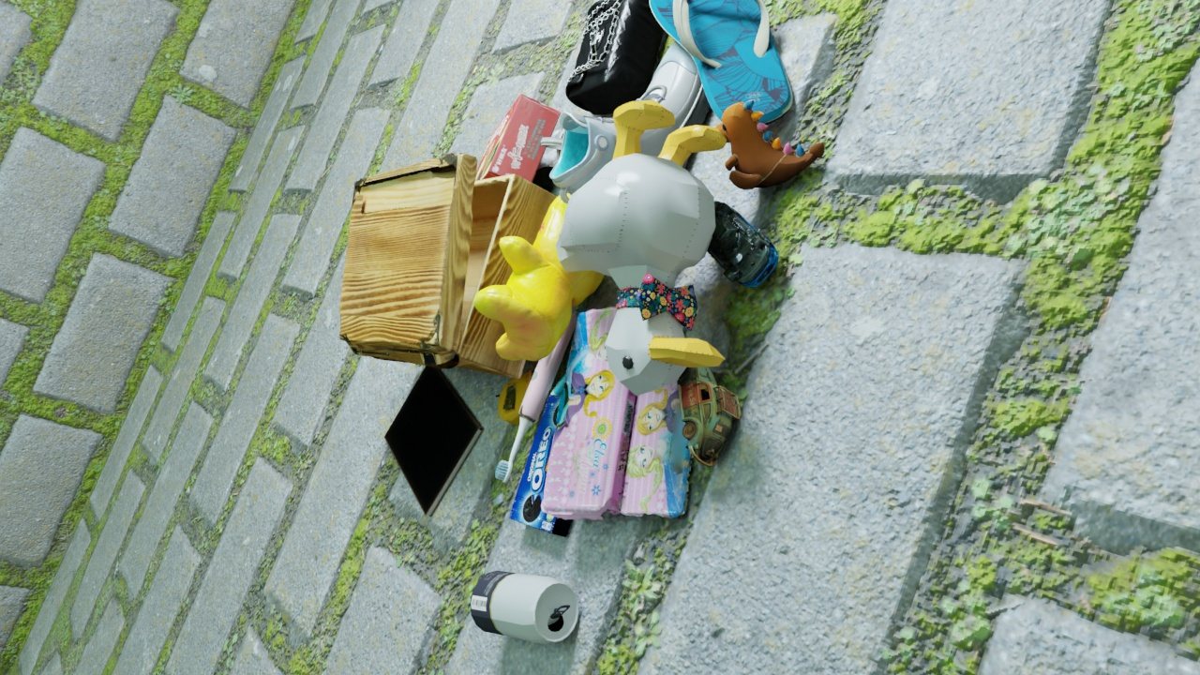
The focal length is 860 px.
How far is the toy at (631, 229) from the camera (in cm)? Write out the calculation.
Edges: (642, 100), (638, 395)
True size ~ 28.5 cm
Size in pixels = sqrt((642 - 638)**2 + (395 - 100)**2) = 295 px
Depth = focal length * true size / size in pixels = 860 * 28.5 / 295 = 83.1 cm
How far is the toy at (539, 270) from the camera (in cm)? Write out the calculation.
Edges: (497, 354), (603, 274)
True size ~ 14.8 cm
Size in pixels = sqrt((603 - 497)**2 + (354 - 274)**2) = 133 px
Depth = focal length * true size / size in pixels = 860 * 14.8 / 133 = 95.7 cm
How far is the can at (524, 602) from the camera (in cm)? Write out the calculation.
Edges: (470, 598), (578, 615)
True size ~ 11.3 cm
Size in pixels = sqrt((578 - 470)**2 + (615 - 598)**2) = 109 px
Depth = focal length * true size / size in pixels = 860 * 11.3 / 109 = 89.2 cm
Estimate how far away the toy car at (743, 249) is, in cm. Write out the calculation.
Edges: (715, 209), (778, 262)
True size ~ 8.2 cm
Size in pixels = sqrt((778 - 715)**2 + (262 - 209)**2) = 82 px
Depth = focal length * true size / size in pixels = 860 * 8.2 / 82 = 86.0 cm
